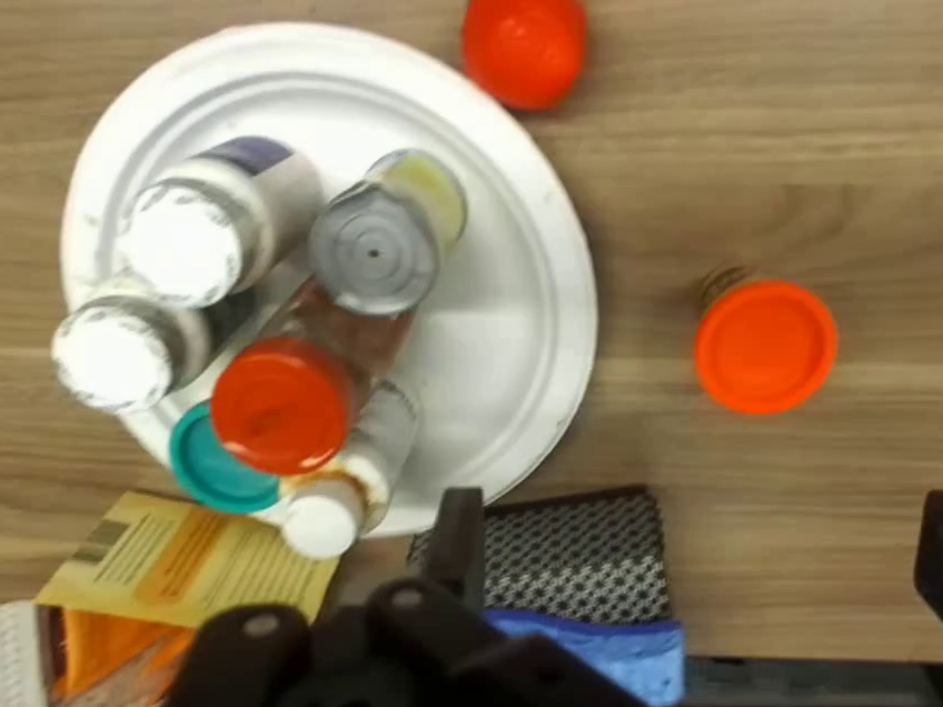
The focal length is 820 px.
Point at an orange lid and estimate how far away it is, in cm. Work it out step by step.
Position in the image: (767, 348)
Endpoints: (696, 333), (837, 356)
Size in the image = √((837 − 696)² + (356 − 333)²) = 143 px
True size ≈ 5.4 cm
Depth = focal length × true size ÷ size in the image = 820 × 5.4 ÷ 143 = 31.0 cm
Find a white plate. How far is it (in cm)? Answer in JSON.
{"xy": [514, 334], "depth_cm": 35.5}
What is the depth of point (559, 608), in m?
0.348
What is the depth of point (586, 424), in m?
0.378
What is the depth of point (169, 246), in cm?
25.8
